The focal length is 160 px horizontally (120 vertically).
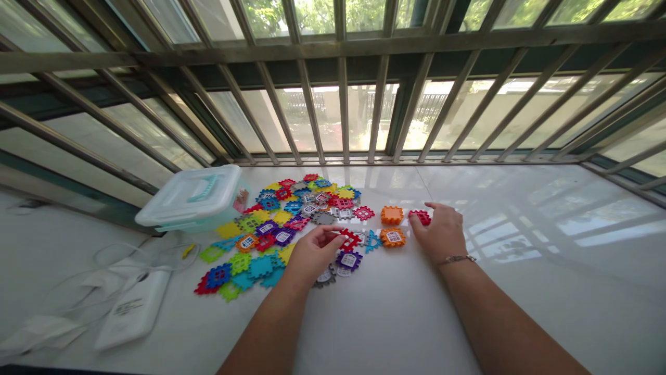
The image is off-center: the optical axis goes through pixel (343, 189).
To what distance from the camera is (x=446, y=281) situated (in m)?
0.303

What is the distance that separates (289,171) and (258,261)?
0.444 metres

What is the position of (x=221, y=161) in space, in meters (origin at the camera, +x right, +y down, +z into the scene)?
(-0.542, -0.165, 0.714)

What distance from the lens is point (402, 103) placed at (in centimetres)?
50.7

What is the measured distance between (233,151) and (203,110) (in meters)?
0.202

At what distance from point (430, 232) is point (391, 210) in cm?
11.6

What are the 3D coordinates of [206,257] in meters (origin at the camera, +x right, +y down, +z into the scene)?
(-0.335, 0.218, 0.394)

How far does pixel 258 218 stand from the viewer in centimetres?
45.6

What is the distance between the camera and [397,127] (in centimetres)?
57.5

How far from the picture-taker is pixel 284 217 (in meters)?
0.472

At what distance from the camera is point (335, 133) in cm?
414.4

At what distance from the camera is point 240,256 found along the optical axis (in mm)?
388

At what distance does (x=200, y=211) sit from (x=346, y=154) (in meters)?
0.485

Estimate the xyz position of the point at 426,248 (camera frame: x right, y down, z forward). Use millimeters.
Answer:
(180, 167, 351)

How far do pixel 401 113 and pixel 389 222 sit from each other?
1.523 feet

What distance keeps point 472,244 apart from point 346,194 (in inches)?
35.15

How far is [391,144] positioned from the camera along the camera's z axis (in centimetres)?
64.5

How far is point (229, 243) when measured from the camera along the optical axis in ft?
1.368
